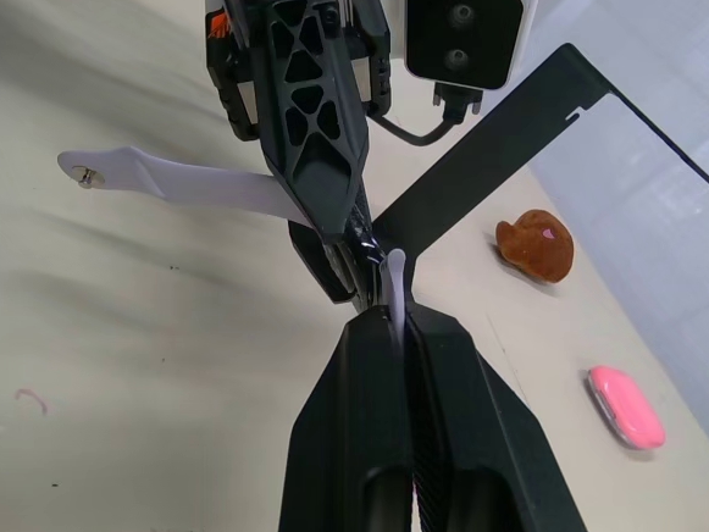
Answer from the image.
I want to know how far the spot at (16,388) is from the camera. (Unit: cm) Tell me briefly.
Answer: Roughly 14.5 cm from the viewpoint.
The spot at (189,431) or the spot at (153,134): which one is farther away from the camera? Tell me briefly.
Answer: My answer is the spot at (153,134).
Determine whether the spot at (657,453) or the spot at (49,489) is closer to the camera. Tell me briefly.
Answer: It looks like the spot at (49,489) is nearer.
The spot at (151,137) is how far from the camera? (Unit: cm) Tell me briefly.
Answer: 26.2 cm or so.
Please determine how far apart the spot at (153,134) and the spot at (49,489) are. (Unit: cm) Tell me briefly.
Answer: About 19.0 cm.
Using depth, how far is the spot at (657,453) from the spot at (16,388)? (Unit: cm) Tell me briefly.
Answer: That's roughly 51.4 cm.
